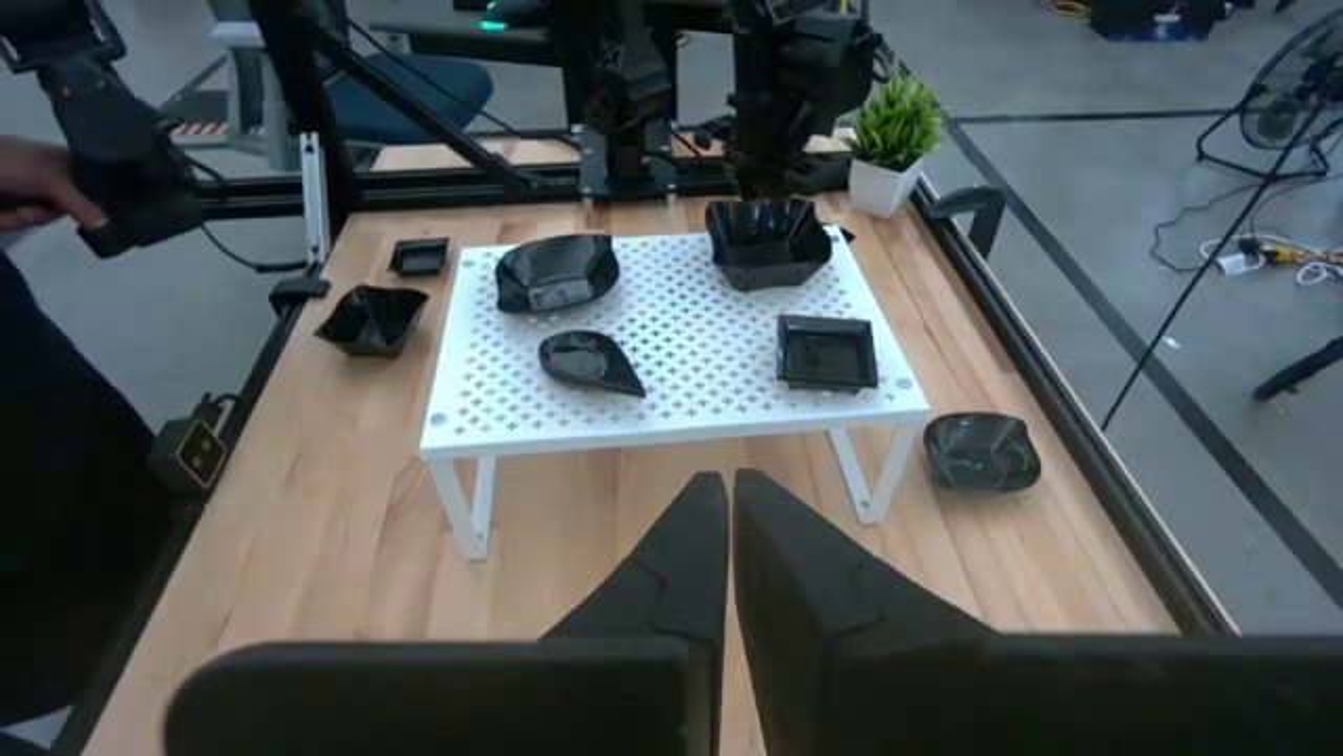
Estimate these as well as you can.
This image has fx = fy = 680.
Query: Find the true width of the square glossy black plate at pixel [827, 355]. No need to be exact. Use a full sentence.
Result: The physical width of the square glossy black plate at pixel [827, 355] comes out to 62 mm.
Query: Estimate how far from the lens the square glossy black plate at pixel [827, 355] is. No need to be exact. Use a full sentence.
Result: The square glossy black plate at pixel [827, 355] sits 441 mm from the camera.
